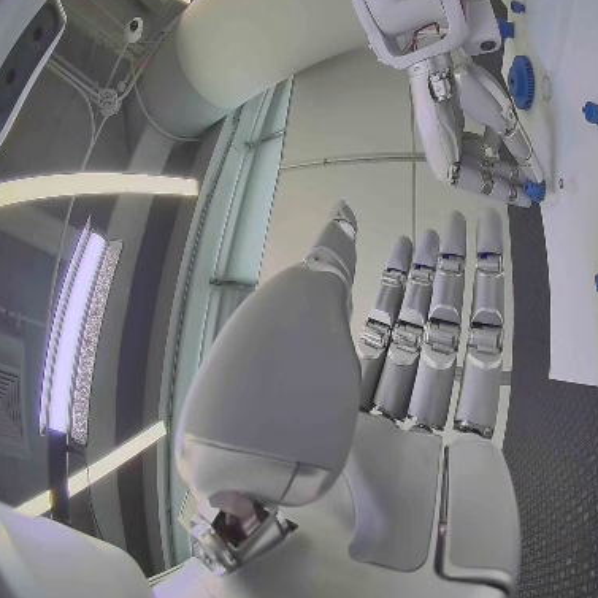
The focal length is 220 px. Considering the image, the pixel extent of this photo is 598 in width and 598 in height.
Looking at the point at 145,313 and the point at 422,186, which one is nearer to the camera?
the point at 422,186

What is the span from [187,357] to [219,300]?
511mm

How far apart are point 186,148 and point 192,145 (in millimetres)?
73

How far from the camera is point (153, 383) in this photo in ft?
5.310

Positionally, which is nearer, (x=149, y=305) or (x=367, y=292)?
(x=367, y=292)

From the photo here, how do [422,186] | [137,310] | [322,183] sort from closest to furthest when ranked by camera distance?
[422,186] < [322,183] < [137,310]

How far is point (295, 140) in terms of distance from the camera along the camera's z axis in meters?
1.272

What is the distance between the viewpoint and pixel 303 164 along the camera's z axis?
1.221 meters

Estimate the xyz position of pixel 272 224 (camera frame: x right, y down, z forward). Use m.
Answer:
(-0.170, -0.363, 1.278)

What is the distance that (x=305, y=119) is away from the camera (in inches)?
49.20

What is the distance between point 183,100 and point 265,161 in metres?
0.862

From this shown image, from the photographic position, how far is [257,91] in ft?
4.283

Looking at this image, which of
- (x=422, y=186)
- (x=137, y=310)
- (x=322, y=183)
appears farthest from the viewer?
(x=137, y=310)

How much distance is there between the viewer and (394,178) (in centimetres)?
95.3

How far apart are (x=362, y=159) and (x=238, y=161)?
1.426 meters

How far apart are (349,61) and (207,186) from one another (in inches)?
54.47

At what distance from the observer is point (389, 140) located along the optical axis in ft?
3.184

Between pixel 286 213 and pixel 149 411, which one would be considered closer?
pixel 286 213

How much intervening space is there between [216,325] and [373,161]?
167.6 centimetres

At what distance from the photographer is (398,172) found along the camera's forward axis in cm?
94.1

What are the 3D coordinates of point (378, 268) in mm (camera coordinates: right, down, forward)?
(374, -114, 960)

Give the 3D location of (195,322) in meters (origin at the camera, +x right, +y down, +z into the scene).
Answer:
(-0.942, 0.176, 1.848)

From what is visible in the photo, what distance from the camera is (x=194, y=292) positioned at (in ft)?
5.887
